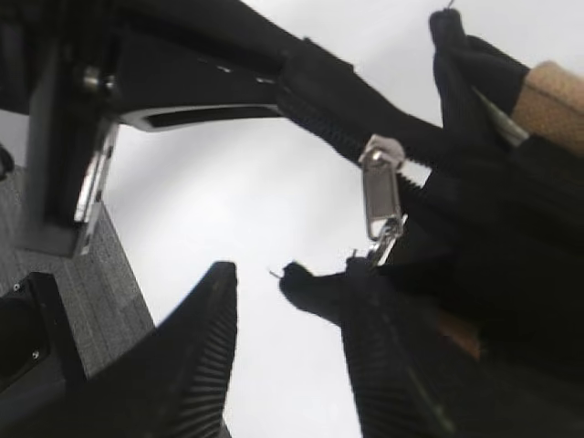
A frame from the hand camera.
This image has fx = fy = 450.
Give an estimate of the distance between point (557,222) and point (5,400). (in cm) Round it. Digits only.
43
Does the camera see point (147,402) from a shorter distance than point (557,249)? Answer yes or no.
Yes.
What's the range from the camera to point (304,158)? (in cm) Round it. Digits only.
36
